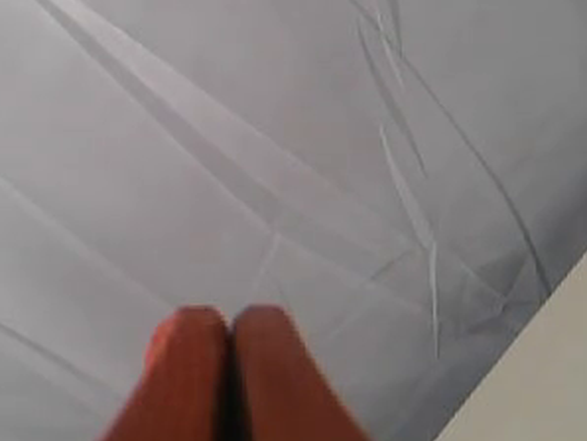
Input: Pick the farther one: point x=558, y=406 or point x=387, y=128.
Output: point x=387, y=128
Input: Where along the depth axis is point x=345, y=199, counting from the camera in m?
Output: 0.78 metres
Input: Say how far point x=345, y=199 is from point x=253, y=18. (in m)
Output: 0.16 metres
Input: Is point x=538, y=75 out past 2 metres from the camera?
Output: no
Input: Looking at this photo, what's the depth of point x=10, y=440 in m?
Output: 0.79 metres
Input: Let me know the depth of point x=253, y=18. (in m)
Output: 0.74 metres
Input: Check whether the distance from the camera to point x=22, y=182 exceeds 0.4 metres.
Output: yes
